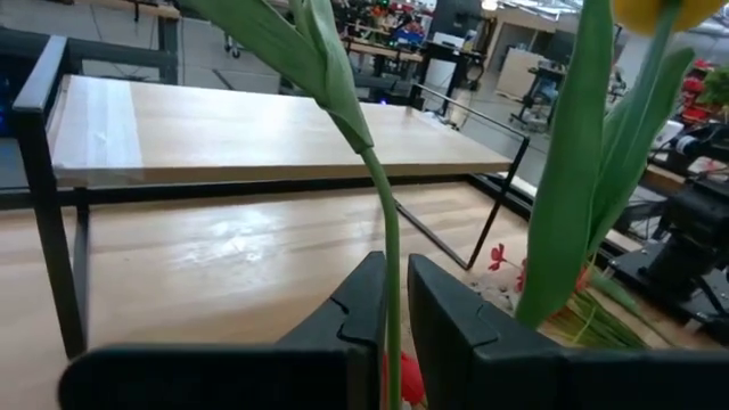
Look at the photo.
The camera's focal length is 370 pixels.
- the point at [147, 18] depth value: 2627 mm
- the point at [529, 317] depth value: 112 mm
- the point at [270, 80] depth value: 4407 mm
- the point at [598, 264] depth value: 555 mm
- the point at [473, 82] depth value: 4913 mm
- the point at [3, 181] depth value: 379 mm
